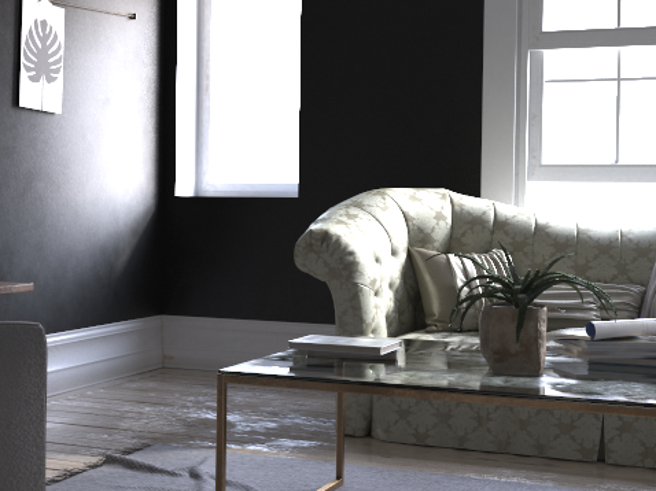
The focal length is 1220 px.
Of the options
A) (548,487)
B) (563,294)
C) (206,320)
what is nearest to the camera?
(548,487)

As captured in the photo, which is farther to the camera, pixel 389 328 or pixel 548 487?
pixel 389 328

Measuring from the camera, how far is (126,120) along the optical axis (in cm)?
719

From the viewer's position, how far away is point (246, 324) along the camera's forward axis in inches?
294

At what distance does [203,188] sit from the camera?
7.88 meters

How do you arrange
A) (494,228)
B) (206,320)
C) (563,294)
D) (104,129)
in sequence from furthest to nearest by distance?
(206,320) > (104,129) > (494,228) > (563,294)

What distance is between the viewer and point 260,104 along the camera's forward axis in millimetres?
7776

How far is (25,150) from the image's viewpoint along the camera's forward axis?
20.3 ft

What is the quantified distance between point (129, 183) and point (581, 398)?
178 inches

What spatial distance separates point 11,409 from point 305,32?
512 cm

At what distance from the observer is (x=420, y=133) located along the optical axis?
7076 millimetres

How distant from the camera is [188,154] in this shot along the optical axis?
25.5 feet

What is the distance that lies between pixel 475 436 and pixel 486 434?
52mm

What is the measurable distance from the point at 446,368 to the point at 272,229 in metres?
3.81

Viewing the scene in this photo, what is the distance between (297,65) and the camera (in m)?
7.68

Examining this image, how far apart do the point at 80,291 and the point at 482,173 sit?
2332mm

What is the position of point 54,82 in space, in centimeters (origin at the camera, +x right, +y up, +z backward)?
(-146, 87, -639)

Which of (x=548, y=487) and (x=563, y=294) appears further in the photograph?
(x=563, y=294)

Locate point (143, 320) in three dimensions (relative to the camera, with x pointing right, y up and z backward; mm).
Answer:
(-1139, -462, -7442)

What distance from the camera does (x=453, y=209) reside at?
20.6 ft

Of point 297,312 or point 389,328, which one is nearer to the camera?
point 389,328

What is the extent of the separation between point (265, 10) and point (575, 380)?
4776mm

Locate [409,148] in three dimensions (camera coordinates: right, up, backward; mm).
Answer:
(467, 560, -7104)
